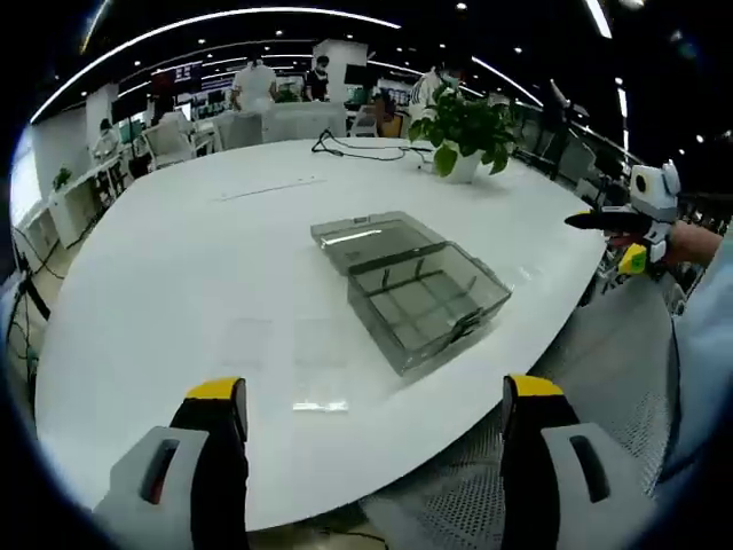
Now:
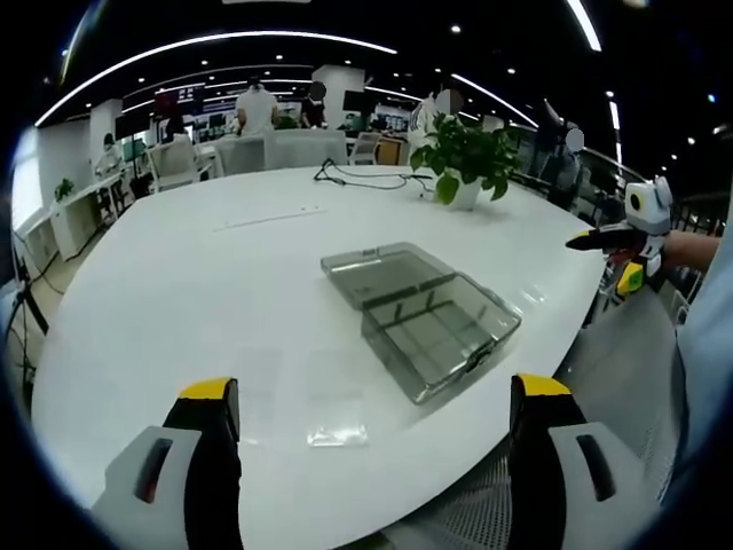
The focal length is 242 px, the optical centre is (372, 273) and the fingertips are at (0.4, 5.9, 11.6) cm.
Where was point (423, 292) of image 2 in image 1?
[411, 260]
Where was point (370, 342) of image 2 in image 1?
[356, 308]
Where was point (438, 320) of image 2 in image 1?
[426, 289]
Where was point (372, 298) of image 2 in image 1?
[359, 263]
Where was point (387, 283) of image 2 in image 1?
[376, 249]
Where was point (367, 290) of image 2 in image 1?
[354, 255]
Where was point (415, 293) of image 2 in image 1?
[403, 260]
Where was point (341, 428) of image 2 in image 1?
[325, 397]
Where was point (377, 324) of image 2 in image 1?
[363, 291]
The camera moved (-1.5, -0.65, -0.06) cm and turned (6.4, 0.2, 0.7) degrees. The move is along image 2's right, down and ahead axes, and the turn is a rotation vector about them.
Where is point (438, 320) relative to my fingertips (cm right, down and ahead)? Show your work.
In image 1: (426, 289)
Lens distortion: small
Without the rotation = (426, 289) rotated by (-6.4, -0.2, -0.7) degrees = (426, 316)
Shift in x = 426 − 438 = -12 px
Pixels from centre = 426 − 372 = 54 px
Depth = (focal length × move right − pixels from centre × move ahead) / shift = (242 × (-1.5) − 54 × (-0.06)) / (-12) = (-363 − (-3.24)) / (-12) = -359.76 / (-12) = 30.0 cm
Right of the camera ≈ 8.5 cm
Down from the camera ≈ 6.0 cm
Offset = (right, down, depth) − fingertips = (8.5, 6.0, 30.0) − (0.4, 5.9, 11.6) = (8.1, 0.1, 18.4) cm
Would the fingertips close on that exact spot? no
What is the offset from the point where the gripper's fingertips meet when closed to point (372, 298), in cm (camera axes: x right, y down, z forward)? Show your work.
In image 1: (359, 263)
Lens distortion: small
Without the rotation = (359, 263) rotated by (-6.4, -0.2, -0.7) degrees = (358, 290)
Shift in x = 358 − 372 = -14 px
Pixels from centre = 358 − 372 = -14 px
Depth = (focal length × move right − pixels from centre × move ahead) / shift = (242 × (-1.5) − (-14) × (-0.06)) / (-14) = (-363 − 0.84) / (-14) = -363.84 / (-14) = 26.0 cm
Right of the camera = (x − centre x) × depth / focal length = (372 − 372) × 26.0 / 242 = 0.0 cm
Down from the camera = (y − centre y) × depth / focal length = (298 − 273) × 26.0 / 242 = 2.7 cm
Offset = (right, down, depth) − fingertips = (0.0, 2.7, 26.0) − (0.4, 5.9, 11.6) = (-0.4, -3.2, 14.4) cm
Would the fingertips close on that exact spot? no
